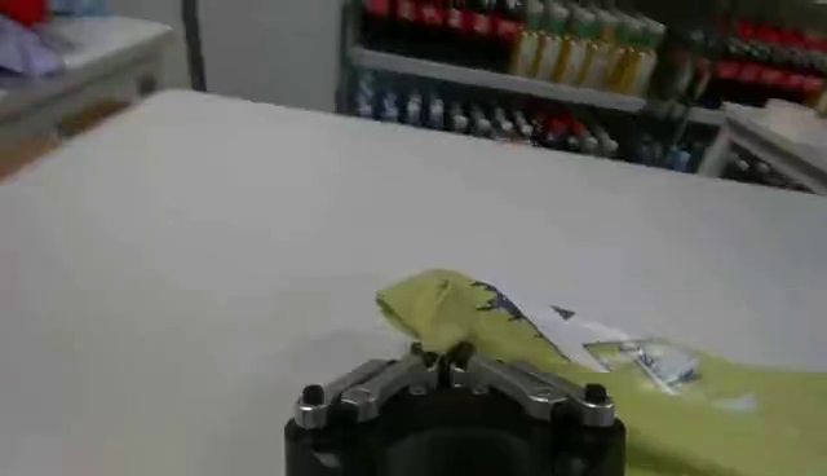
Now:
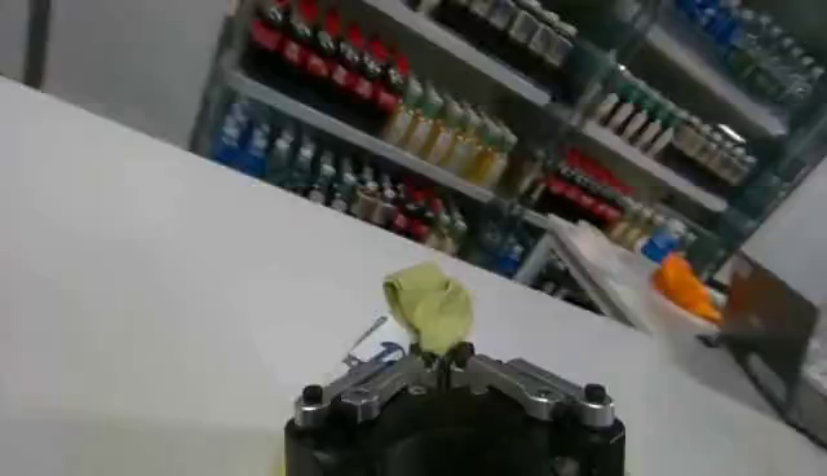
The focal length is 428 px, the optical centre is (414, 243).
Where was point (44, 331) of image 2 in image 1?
[319, 273]
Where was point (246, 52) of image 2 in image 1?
[363, 25]
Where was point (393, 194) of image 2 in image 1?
[531, 129]
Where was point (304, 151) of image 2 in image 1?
[434, 109]
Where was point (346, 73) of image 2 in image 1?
[461, 14]
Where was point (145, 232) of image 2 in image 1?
[353, 189]
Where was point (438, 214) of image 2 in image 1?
[583, 138]
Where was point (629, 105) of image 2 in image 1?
out of view
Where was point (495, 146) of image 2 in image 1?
[638, 44]
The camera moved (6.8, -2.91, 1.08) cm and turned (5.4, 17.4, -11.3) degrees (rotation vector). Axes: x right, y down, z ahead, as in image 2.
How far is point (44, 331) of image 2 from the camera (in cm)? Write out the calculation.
Same point in image 1: (319, 273)
Lens distortion: small
Corrected for the turn = (319, 273) rotated by (-5.4, -17.4, 11.3) degrees = (158, 284)
Parallax in x = 158 - 44 = 114 px
Pixels from centre = 158 - 414 = -256 px
Depth = (focal length * move right - pixels from centre * move ahead) / parallax = (428 * 6.8 - (-256) * 1.08) / 114 = (2910.4 - (-276.48)) / 114 = 3186.88 / 114 = 28.0 cm
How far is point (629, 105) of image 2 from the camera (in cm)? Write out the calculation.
Same point in image 1: out of view, so can't triangulate
Estimated depth: about 143.5 cm
